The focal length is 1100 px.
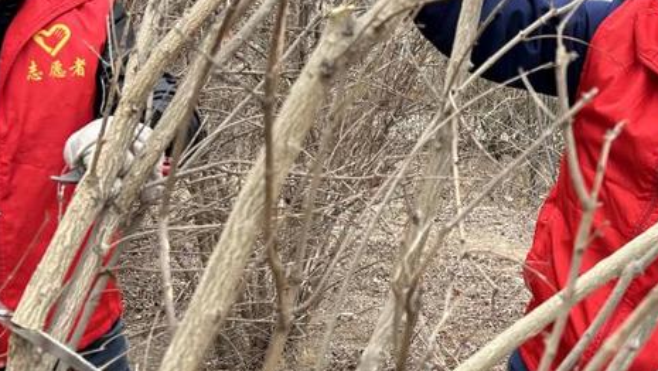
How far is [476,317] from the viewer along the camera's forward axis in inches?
239

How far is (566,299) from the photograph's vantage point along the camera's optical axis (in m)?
0.95

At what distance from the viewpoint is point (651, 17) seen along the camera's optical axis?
1.97 m

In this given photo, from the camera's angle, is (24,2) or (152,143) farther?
(24,2)

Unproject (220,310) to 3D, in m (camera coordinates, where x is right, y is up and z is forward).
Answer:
(-0.11, -0.12, 1.13)

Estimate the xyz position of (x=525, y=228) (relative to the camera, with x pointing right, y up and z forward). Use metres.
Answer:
(1.43, -0.31, 7.94)

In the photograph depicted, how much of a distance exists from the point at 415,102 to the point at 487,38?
190 centimetres

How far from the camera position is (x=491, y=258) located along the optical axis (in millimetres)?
7227

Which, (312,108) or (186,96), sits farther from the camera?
(186,96)

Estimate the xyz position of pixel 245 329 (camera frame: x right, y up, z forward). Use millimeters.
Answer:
(-372, -650, 5112)

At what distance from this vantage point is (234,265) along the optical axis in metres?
1.14

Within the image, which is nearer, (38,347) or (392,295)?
(392,295)

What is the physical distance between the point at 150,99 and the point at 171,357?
1.84 feet

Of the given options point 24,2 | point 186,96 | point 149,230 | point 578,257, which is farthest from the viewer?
point 149,230

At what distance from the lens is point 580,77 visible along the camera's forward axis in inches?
81.1

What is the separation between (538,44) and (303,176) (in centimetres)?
174

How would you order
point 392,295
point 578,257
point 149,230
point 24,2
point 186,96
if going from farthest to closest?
point 149,230
point 24,2
point 186,96
point 392,295
point 578,257

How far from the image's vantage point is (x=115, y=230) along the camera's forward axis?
1.47 m

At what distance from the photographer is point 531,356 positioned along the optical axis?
198 centimetres

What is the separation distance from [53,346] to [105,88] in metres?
0.69

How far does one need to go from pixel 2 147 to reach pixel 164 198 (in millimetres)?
897

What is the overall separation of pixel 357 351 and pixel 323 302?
21.2 inches

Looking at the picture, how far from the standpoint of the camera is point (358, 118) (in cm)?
421
